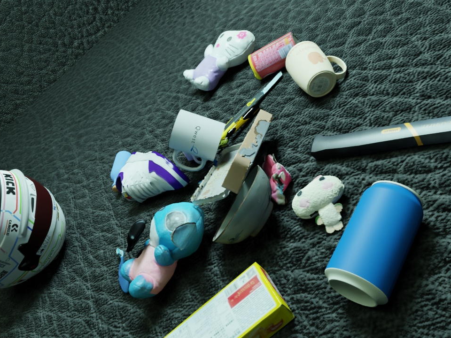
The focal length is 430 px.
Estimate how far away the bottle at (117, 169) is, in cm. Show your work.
Edge pixels: (126, 150), (112, 190)
Actual span across the line of sight ≈ 11.0 cm
Apparent span = sqrt((126 - 112)^2 + (190 - 150)^2) = 42 px
Depth = focal length * actual span / apparent span = 430 * 11.0 / 42 = 112.6 cm
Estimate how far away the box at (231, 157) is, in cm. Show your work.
Edge pixels: (265, 111), (198, 205)
Actual span across the line of sight ≈ 21.9 cm
Apparent span = sqrt((265 - 198)^2 + (205 - 111)^2) = 115 px
Depth = focal length * actual span / apparent span = 430 * 21.9 / 115 = 81.9 cm
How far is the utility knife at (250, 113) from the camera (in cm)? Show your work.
Edge pixels: (282, 74), (219, 142)
Actual span across the line of sight ≈ 21.7 cm
Apparent span = sqrt((282 - 219)^2 + (142 - 74)^2) = 93 px
Depth = focal length * actual span / apparent span = 430 * 21.7 / 93 = 100.3 cm
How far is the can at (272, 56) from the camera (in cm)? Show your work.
Edge pixels: (250, 68), (298, 41)
Actual span across the line of sight ≈ 13.2 cm
Apparent span = sqrt((298 - 250)^2 + (68 - 41)^2) = 55 px
Depth = focal length * actual span / apparent span = 430 * 13.2 / 55 = 103.2 cm
